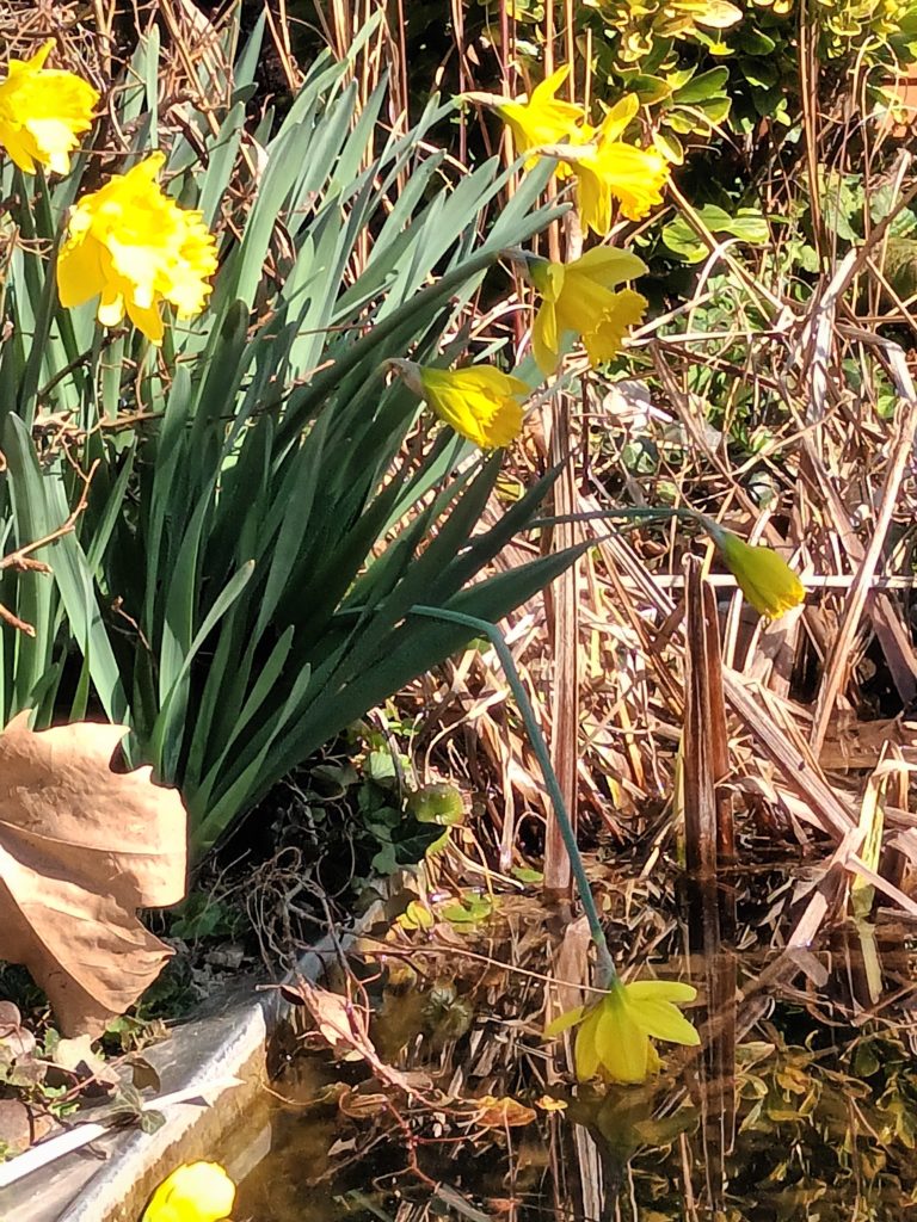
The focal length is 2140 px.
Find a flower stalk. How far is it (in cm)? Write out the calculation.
Position in the image: (551, 782)
Edges: (473, 617), (616, 980)
Apparent size = √((616 − 473)² + (980 − 617)²) = 390 px
Actual size ≈ 19.0 cm
Distance = focal length × actual size / apparent size = 2140 × 19.0 / 390 = 104.3 cm
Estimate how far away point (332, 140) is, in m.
1.28
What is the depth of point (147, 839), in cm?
100.0
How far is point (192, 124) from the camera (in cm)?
130.2
